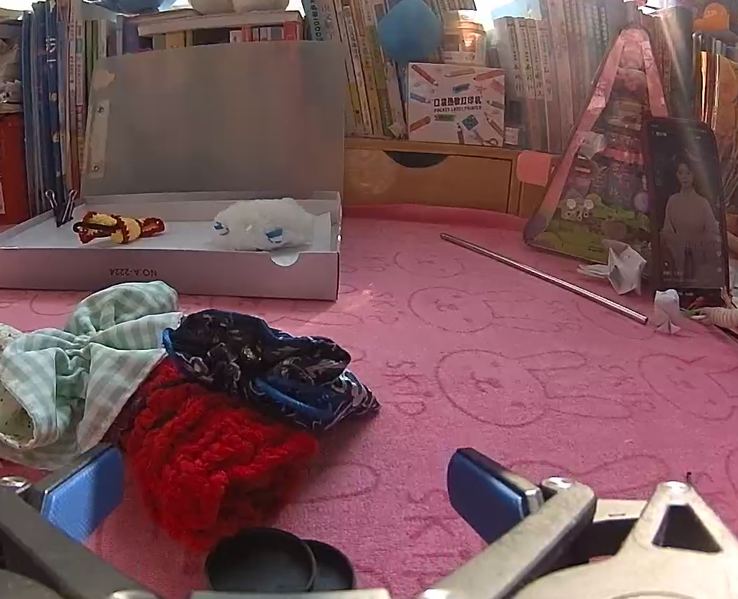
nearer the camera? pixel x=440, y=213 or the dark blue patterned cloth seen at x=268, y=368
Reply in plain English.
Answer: Going with the dark blue patterned cloth seen at x=268, y=368.
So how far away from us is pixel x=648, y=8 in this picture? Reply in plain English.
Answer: The camera is 23.4 inches from pixel x=648, y=8.
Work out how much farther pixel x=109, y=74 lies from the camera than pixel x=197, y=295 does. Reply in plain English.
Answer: Something like 7.7 inches.
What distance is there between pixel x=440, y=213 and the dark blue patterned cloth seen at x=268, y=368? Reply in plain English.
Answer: They're about 18.5 inches apart.
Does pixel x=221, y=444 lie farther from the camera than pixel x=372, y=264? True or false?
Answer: false
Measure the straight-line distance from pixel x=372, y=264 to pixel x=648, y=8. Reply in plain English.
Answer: About 22.4 inches apart.
